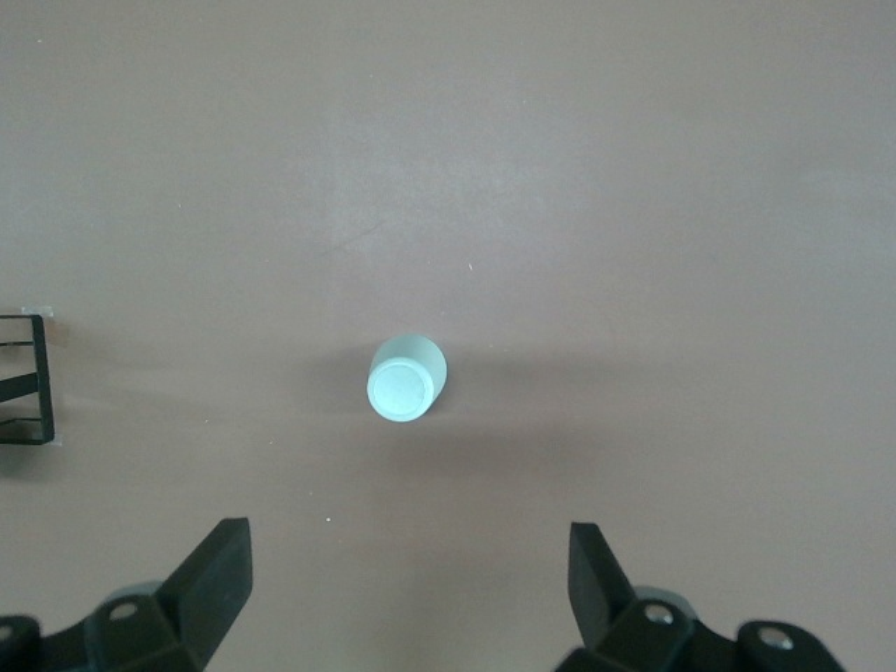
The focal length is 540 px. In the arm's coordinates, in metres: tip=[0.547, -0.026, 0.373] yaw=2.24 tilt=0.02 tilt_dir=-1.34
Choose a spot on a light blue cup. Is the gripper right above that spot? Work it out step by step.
Light blue cup: pixel (409, 370)
Where the gripper would land: (443, 360)
Error right in the picture: about -0.027 m
Error up in the picture: about 0.002 m
Picture right, in the arm's axes = (cos(yaw), sin(yaw)) = (cos(2.24), sin(2.24)) = (-0.620, 0.784)
Picture up, in the arm's axes = (-sin(yaw), cos(yaw)) = (-0.784, -0.620)
Move = error right * picture right + error up * picture up = -0.027 * (-0.620, 0.784) + 0.002 * (-0.784, -0.620) = (0.015, -0.022) m
New position = tip + move = (0.547, -0.026) + (0.015, -0.022) = (0.562, -0.048) m
Length of the move = sqrt(0.015^2 + (-0.022)^2) = 0.027 m
Lined up (within 0.02 m)? 0.027 >= 0.02, so no
